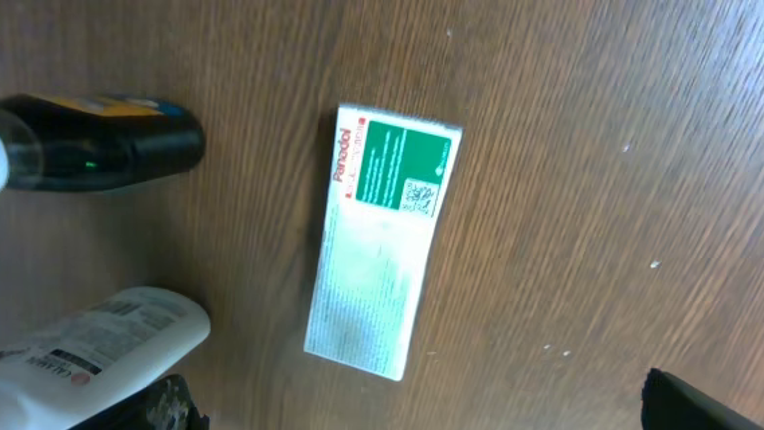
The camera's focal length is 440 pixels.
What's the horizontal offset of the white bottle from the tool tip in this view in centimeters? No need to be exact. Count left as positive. +14
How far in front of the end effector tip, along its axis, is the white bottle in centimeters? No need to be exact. 8
